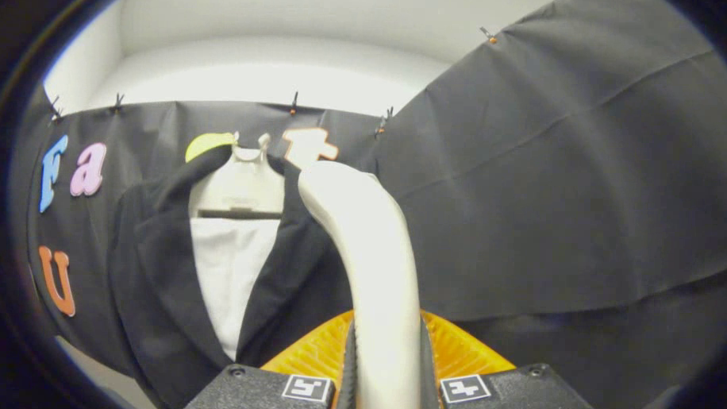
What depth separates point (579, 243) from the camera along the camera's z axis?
28.8cm

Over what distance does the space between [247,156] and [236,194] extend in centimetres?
7.1

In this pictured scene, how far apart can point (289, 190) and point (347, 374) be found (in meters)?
0.292

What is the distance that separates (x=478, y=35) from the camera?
133.2 centimetres

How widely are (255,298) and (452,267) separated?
0.447 meters

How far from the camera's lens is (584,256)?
27.8 centimetres

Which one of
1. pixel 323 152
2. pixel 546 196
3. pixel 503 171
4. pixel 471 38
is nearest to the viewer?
pixel 546 196

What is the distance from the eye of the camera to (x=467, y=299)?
492mm

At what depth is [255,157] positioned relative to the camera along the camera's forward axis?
349 millimetres

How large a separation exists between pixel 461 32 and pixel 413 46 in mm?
392

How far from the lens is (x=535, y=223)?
37.0 centimetres

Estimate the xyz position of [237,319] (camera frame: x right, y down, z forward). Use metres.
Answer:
(-0.148, 0.147, 0.236)

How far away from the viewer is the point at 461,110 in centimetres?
56.1

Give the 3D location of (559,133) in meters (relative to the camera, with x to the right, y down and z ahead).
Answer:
(0.325, -0.142, 0.322)

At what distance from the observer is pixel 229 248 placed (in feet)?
0.904

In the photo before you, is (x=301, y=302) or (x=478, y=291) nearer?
(x=301, y=302)

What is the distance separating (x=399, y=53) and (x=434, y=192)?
1.640m

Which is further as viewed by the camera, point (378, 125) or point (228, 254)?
point (378, 125)

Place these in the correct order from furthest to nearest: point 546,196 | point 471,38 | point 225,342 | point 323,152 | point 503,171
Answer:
point 471,38, point 323,152, point 503,171, point 546,196, point 225,342

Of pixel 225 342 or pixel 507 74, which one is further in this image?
pixel 507 74

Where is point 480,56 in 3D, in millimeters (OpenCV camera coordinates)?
(277, -432, 486)

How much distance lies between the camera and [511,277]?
0.403m

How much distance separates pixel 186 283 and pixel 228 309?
0.193ft
